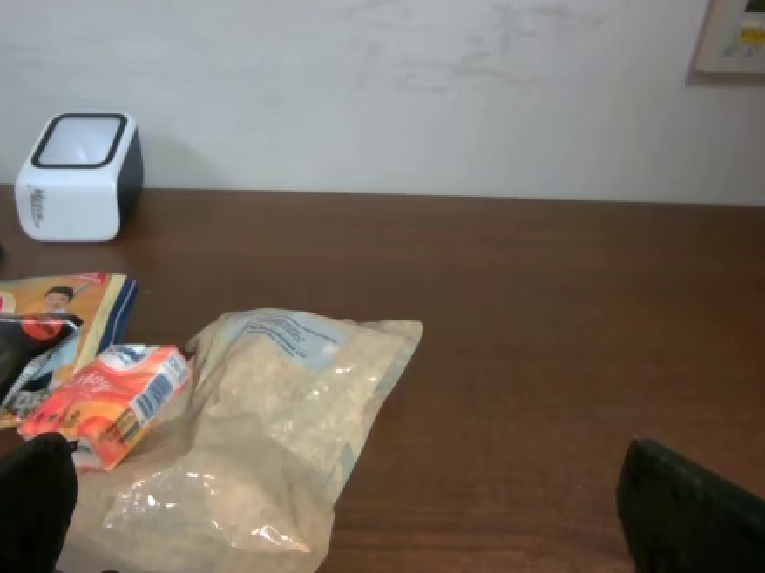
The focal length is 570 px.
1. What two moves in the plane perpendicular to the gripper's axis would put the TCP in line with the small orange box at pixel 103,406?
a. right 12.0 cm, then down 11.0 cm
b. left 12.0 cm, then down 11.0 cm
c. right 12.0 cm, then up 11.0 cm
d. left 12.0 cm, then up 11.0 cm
b
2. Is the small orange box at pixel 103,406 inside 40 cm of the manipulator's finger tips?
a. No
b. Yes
b
